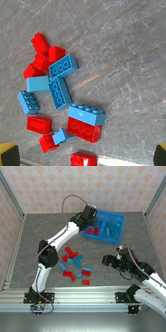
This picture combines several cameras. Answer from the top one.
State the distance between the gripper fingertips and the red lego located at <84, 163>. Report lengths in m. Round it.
0.22 metres from the fingertips.
